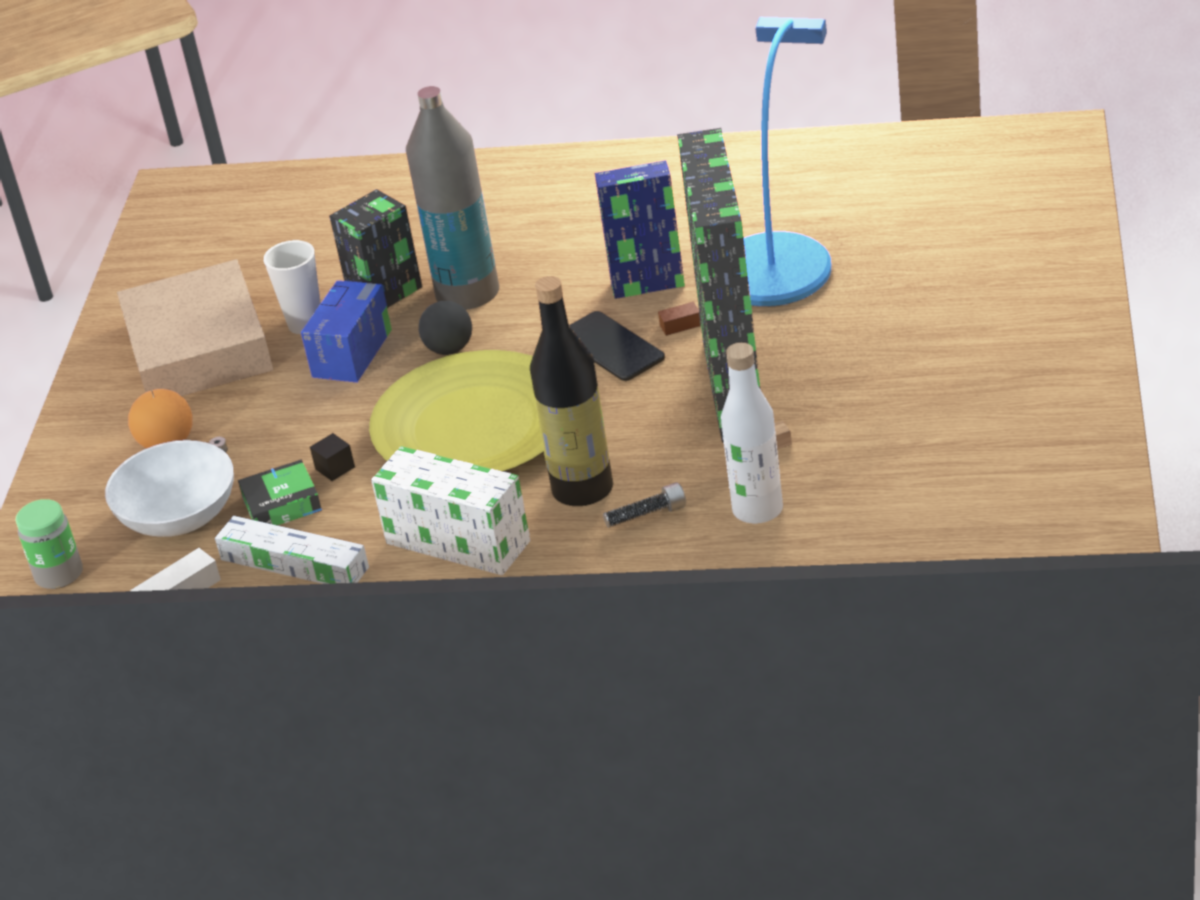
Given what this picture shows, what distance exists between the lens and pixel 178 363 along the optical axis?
3.32m

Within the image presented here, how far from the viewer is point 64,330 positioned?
469.2cm

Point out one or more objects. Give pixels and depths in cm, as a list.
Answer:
- bottle [568,405]: 297.8 cm
- cube [332,457]: 315.4 cm

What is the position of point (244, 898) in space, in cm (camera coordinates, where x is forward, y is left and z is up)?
(290.0, 40.2, -50.7)

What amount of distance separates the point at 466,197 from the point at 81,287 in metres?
1.68

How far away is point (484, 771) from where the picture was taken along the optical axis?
273.5cm

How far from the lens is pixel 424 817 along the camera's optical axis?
278.9 centimetres

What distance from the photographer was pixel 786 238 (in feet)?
11.24

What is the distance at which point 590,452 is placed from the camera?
3.03 m

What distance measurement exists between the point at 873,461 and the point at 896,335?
25.2cm

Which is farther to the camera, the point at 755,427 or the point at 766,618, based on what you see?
the point at 755,427

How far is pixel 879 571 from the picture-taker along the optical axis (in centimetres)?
251.8

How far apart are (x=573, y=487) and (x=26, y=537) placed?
64.9cm

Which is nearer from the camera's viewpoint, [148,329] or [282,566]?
[282,566]

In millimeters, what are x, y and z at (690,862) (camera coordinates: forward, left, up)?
(2799, -99, -450)

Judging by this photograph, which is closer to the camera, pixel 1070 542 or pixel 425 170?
pixel 1070 542

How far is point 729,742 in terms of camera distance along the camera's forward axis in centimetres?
267.6

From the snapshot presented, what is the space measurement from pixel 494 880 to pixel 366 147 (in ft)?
8.15
